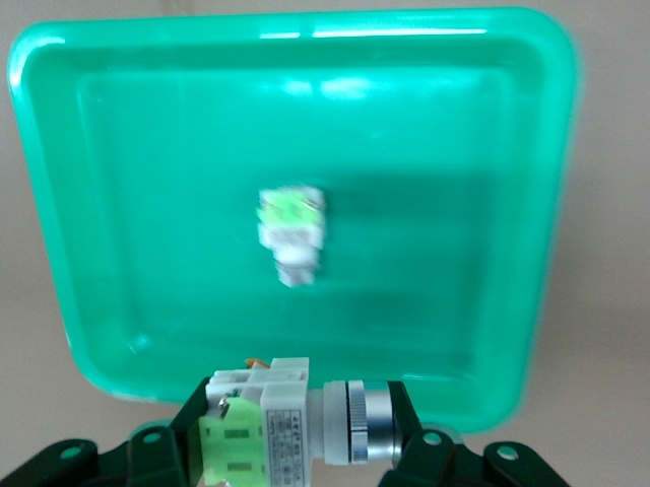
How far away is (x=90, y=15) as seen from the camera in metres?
0.248

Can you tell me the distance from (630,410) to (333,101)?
0.306 m

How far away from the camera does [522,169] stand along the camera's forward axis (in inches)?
9.10

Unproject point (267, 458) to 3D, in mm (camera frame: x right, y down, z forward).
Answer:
(-19, 67, 124)

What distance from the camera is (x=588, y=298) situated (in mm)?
264

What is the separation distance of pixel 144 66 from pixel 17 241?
18.6cm

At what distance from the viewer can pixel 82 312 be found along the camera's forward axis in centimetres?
28.8

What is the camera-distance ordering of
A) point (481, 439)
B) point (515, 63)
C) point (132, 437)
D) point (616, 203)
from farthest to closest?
point (481, 439)
point (616, 203)
point (515, 63)
point (132, 437)

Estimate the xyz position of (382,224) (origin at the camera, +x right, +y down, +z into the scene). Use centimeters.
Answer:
(3.6, -1.6, 26.5)

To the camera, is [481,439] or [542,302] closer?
[542,302]

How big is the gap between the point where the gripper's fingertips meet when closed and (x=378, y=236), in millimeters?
133

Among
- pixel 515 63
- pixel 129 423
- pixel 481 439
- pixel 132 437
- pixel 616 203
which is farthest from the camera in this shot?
pixel 129 423

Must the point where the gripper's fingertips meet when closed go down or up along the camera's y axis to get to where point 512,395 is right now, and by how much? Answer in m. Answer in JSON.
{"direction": "down", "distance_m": 0.037}

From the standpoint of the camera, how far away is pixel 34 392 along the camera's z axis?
37.1cm

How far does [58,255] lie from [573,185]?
1.118ft

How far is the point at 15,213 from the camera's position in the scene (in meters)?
0.306

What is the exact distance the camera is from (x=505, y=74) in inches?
8.81

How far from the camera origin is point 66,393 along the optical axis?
0.366m

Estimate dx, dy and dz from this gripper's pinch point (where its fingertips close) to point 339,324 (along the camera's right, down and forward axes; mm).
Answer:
(19, -5, 131)

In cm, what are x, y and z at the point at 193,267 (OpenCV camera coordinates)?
(-10.2, 1.5, 29.6)

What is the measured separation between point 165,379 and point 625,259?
0.349 meters

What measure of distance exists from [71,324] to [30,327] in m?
0.093

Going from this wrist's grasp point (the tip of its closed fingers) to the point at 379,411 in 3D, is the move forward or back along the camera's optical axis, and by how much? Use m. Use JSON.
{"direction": "back", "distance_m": 0.034}

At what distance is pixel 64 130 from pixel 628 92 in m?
0.345

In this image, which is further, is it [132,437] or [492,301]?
[492,301]

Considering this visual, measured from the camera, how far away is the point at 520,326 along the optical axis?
24.8cm

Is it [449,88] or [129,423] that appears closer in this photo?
[449,88]
